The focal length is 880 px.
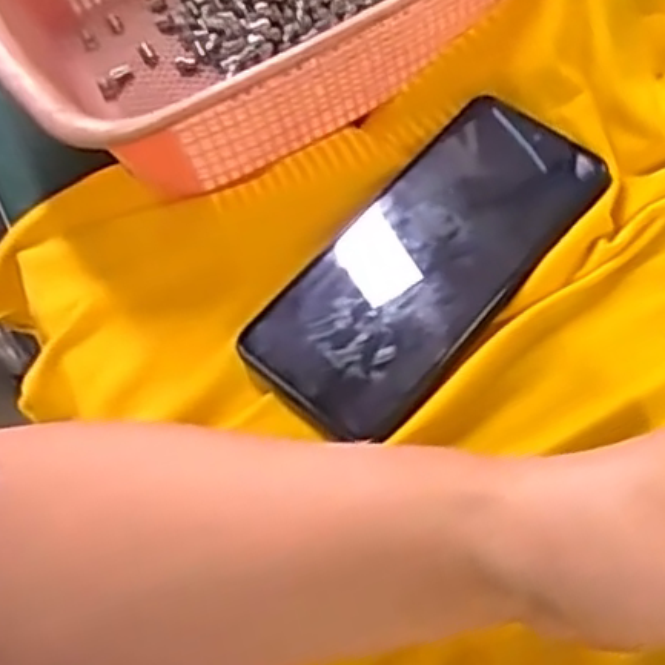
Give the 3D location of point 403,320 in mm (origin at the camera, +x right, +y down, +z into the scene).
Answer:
(30, -5, 357)

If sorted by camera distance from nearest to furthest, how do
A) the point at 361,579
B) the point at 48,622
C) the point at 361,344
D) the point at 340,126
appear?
the point at 361,579 < the point at 48,622 < the point at 361,344 < the point at 340,126

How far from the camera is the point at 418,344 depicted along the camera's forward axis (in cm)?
35.4

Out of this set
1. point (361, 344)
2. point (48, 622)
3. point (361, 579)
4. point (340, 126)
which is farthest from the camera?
point (340, 126)

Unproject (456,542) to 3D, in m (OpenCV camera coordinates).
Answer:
(0.034, 0.056, 0.238)

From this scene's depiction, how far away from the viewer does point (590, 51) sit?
0.38 metres

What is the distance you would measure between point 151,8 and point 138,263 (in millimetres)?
173

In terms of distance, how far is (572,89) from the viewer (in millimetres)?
380

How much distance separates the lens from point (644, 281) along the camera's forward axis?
13.94 inches

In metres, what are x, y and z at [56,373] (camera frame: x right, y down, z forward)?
(-0.110, 0.016, 0.404)

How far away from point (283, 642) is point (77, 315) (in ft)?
0.63

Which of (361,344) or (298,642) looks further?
(361,344)

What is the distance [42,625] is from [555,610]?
0.15m

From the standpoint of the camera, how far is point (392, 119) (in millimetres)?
428

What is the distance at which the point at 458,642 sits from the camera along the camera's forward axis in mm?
300

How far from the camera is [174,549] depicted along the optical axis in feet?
0.89

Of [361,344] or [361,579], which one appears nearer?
[361,579]

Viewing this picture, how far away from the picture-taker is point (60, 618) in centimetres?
28.3

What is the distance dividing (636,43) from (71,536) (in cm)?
30.9

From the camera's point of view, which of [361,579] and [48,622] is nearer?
[361,579]

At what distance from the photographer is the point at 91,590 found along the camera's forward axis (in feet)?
0.92

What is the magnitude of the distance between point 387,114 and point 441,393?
0.517ft
